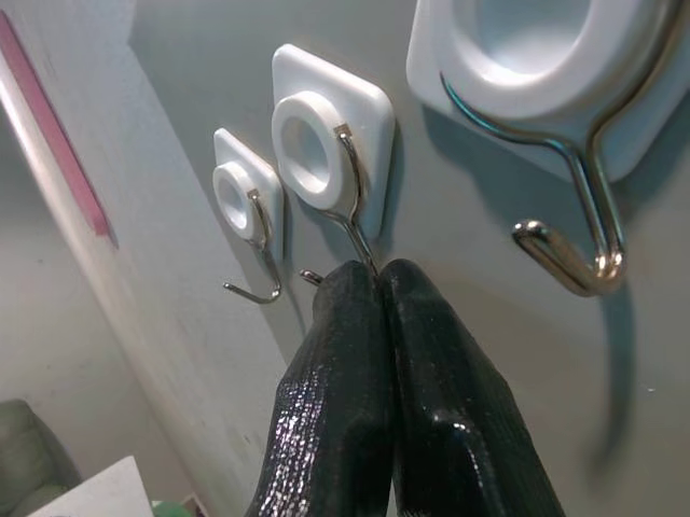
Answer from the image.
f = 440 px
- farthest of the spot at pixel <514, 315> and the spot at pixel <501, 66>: spot at pixel <514, 315>
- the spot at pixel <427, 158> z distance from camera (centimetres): 8.8
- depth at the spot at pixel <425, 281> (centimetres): 8.8
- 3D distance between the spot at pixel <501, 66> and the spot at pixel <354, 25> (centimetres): 3.7
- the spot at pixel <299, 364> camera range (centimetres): 6.7
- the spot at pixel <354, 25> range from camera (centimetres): 8.7
